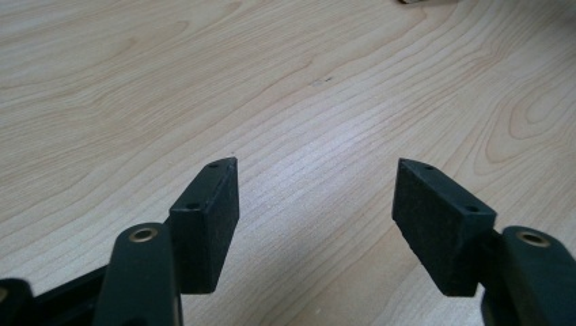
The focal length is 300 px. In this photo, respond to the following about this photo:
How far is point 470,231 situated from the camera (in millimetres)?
68

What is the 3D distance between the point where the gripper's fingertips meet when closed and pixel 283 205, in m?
0.043

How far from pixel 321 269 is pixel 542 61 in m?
0.245

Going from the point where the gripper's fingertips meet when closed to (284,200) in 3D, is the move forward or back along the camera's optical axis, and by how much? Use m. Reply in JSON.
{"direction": "forward", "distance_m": 0.041}

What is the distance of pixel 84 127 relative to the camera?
0.171 m

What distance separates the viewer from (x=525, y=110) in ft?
0.656

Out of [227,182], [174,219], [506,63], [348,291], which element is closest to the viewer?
[174,219]

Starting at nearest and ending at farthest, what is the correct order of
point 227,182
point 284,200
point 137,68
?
1. point 227,182
2. point 284,200
3. point 137,68

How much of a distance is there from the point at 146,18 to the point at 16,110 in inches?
4.41

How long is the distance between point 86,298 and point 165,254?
0.76 inches

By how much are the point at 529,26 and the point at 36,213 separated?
38.2 cm

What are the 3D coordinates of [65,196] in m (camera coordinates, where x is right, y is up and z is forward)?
(-0.112, -0.017, 0.148)

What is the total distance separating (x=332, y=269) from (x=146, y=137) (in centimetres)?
12.5

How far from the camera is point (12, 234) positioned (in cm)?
13.6

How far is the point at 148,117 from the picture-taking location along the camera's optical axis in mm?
178

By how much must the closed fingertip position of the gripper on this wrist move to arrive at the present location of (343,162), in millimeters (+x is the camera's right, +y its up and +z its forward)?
(22, 8, 55)

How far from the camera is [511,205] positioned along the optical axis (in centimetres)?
16.0

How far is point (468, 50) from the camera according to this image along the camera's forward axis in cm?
23.3

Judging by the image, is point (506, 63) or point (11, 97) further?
point (506, 63)

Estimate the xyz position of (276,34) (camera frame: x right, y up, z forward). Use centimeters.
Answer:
(-0.9, 10.0, 22.9)

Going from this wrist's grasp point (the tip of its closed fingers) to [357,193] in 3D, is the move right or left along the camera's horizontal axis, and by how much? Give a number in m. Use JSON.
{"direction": "right", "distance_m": 0.028}

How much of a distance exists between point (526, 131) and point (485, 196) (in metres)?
0.066

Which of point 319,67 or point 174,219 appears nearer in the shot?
point 174,219

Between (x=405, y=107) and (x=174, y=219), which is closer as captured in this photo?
(x=174, y=219)

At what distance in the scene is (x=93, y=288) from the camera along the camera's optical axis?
0.202ft

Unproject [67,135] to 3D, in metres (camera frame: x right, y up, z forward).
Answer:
(-0.127, 0.016, 0.167)

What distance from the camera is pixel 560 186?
168 mm
